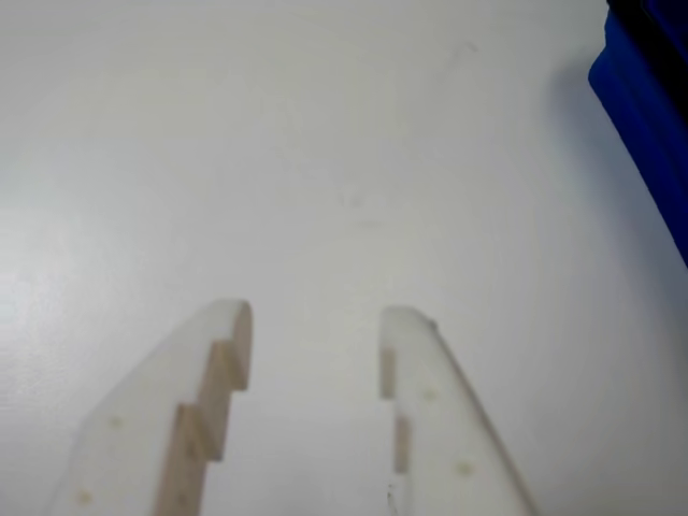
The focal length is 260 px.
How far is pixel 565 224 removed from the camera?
27.1 cm

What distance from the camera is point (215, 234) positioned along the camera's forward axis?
262 millimetres

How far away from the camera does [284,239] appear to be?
0.860ft

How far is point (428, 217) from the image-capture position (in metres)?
0.268

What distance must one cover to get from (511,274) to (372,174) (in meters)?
0.170

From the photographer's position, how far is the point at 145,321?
24.8 centimetres

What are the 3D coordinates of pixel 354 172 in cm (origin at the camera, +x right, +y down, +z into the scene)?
(1.8, -8.8, 27.3)

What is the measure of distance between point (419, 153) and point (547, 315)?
20.4 centimetres

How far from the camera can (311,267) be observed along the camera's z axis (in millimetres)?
258

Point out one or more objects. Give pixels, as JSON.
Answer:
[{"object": "blue box", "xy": [645, 98]}]

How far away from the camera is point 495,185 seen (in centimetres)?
27.5

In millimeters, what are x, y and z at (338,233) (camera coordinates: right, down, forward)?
(2, -24, 264)

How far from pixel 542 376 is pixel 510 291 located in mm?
82

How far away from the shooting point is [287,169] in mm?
273
